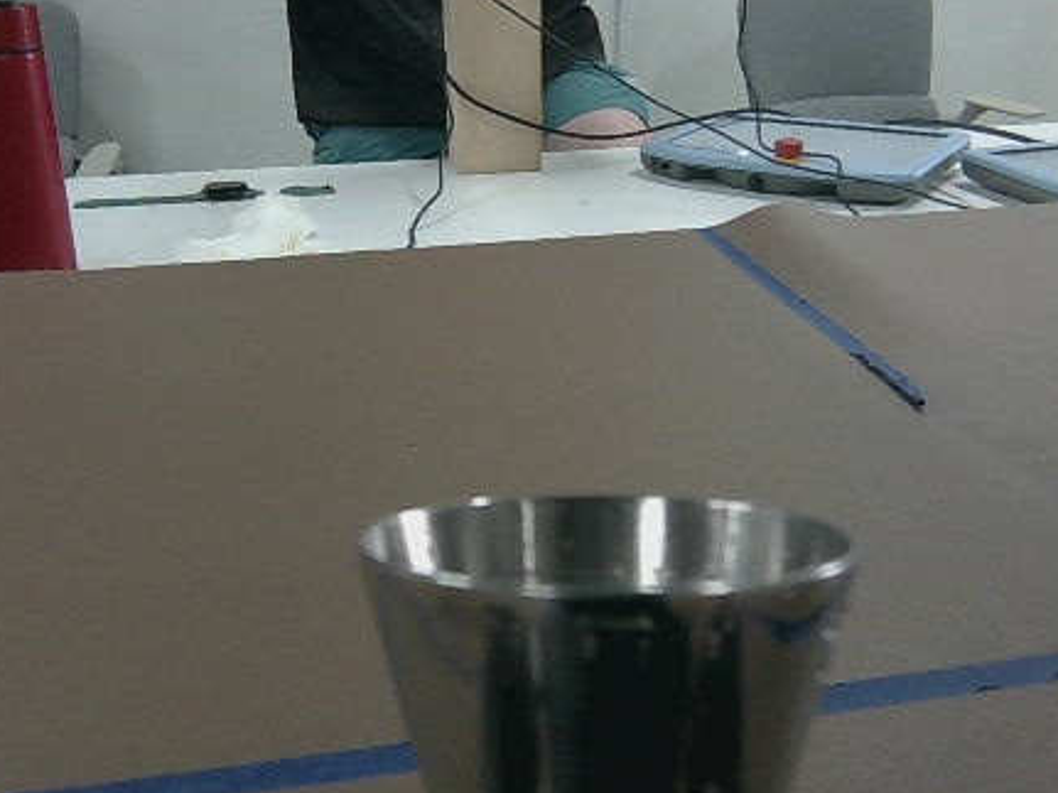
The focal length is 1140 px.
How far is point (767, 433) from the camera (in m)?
0.42
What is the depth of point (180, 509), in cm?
37.9
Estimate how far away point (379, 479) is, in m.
0.39
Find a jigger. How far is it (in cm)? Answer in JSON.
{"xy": [634, 696], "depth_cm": 17.5}
